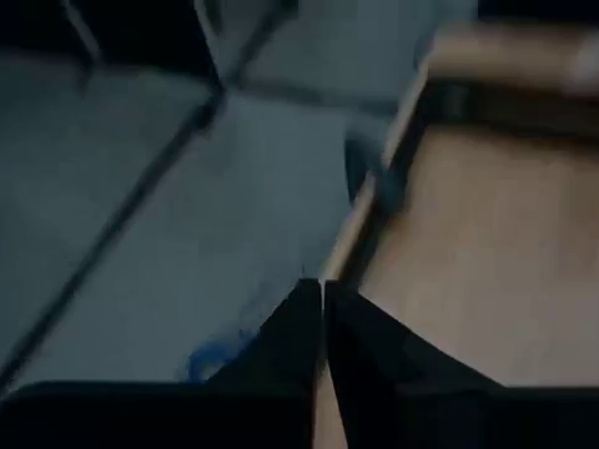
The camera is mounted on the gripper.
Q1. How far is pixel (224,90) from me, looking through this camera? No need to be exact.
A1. 1.8 m

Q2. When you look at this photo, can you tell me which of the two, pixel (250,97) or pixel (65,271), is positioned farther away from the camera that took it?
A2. Pixel (250,97)

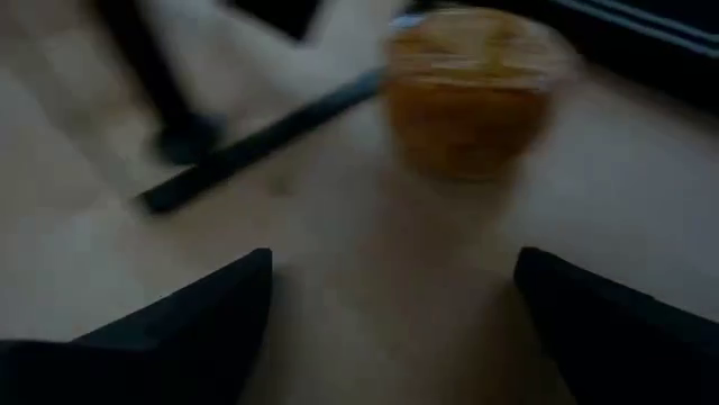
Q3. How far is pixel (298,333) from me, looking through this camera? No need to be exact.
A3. 0.1 m

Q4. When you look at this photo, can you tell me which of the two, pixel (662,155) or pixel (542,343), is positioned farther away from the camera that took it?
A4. Pixel (662,155)

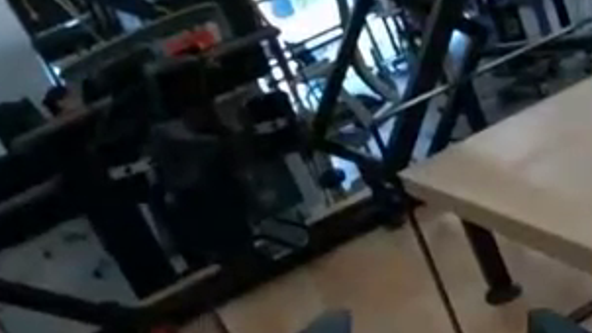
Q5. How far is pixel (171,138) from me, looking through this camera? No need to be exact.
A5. 0.6 m

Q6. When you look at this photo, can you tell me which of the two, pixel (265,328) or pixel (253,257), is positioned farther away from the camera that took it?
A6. Pixel (253,257)

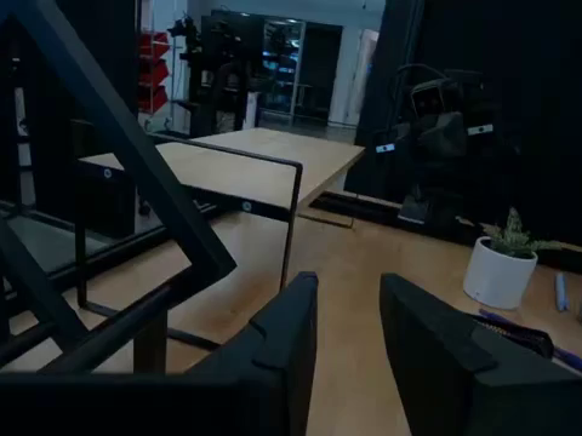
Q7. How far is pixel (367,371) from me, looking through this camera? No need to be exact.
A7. 0.3 m

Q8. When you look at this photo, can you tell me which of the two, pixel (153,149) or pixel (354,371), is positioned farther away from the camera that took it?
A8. Pixel (354,371)

